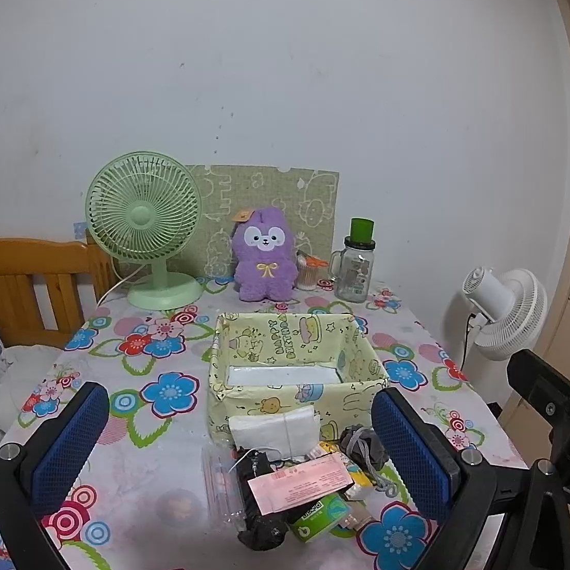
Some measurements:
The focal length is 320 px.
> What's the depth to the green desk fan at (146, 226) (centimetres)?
Its depth is about 54 cm.
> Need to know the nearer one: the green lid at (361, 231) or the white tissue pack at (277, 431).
It looks like the white tissue pack is nearer.
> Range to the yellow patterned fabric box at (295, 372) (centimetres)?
Somewhere near 46 cm.
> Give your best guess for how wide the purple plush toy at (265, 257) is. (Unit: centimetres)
Close to 14 cm.
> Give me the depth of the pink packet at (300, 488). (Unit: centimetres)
25 cm from the camera.
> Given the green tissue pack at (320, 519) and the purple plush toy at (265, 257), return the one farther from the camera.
It would be the purple plush toy.
